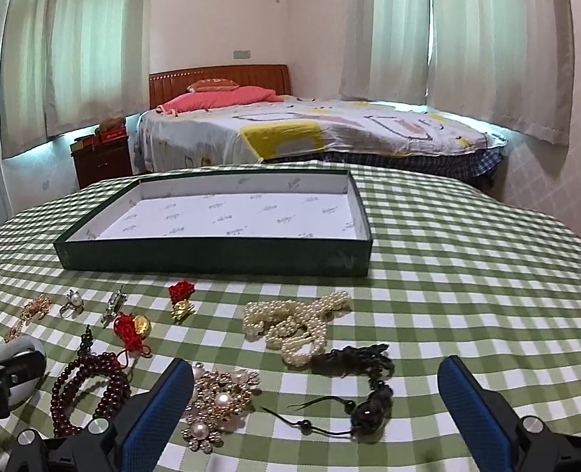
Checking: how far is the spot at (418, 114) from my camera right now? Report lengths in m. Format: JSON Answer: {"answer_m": 1.465}
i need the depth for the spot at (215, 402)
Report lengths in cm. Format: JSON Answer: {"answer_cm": 13.5}
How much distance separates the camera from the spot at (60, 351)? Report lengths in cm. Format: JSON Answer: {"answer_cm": 17.1}
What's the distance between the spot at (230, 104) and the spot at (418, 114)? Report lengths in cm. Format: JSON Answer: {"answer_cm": 134.2}
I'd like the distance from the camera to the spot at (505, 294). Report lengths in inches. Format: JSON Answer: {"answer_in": 8.5}
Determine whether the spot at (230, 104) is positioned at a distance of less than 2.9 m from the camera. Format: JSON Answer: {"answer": true}
